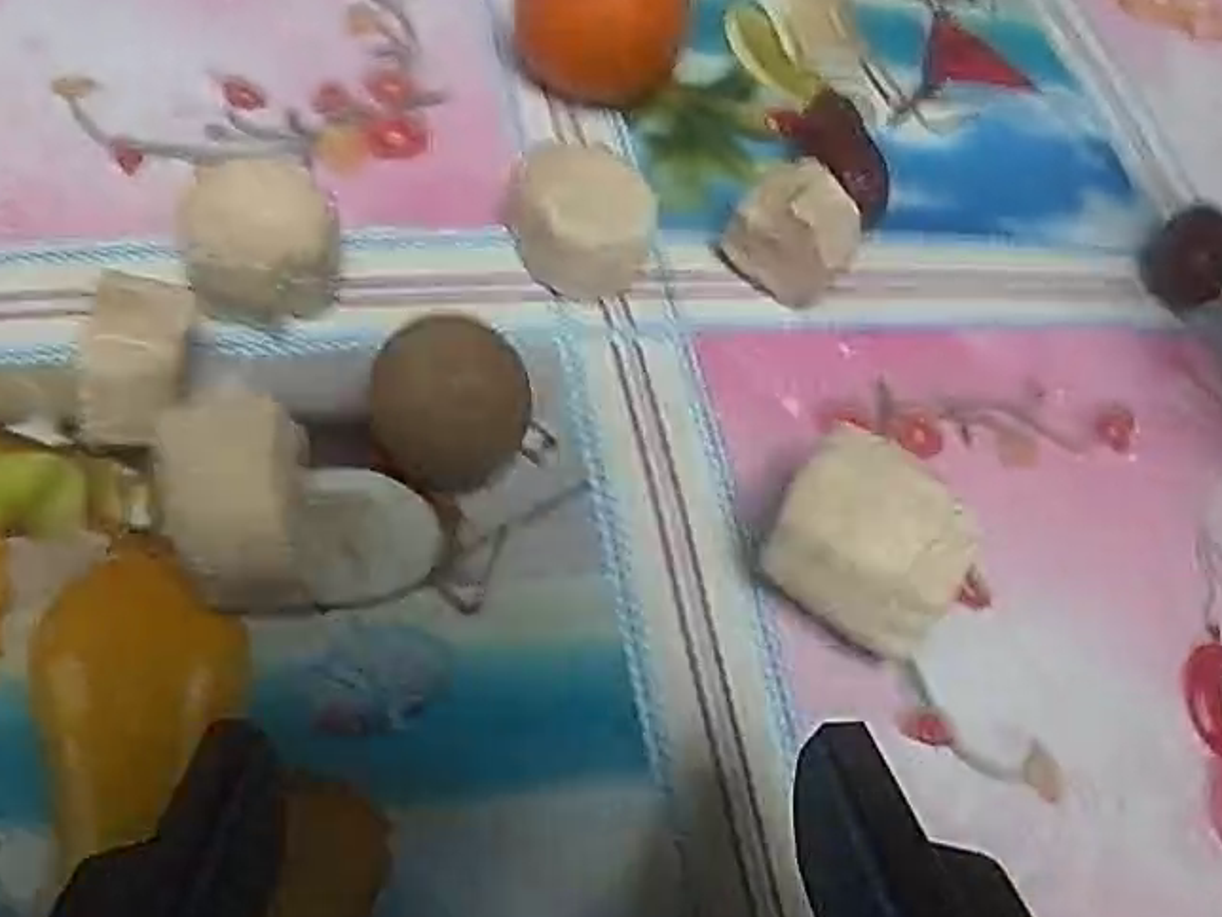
Would the robot find the brown ball at pixel (452, 386) too wide for its fingers, which open to 2 in? True or false?
Answer:
False.
To be placed on the orange at pixel (600, 27), does the brown ball at pixel (452, 386) have to go down or up in the frame?
Answer:
Up.
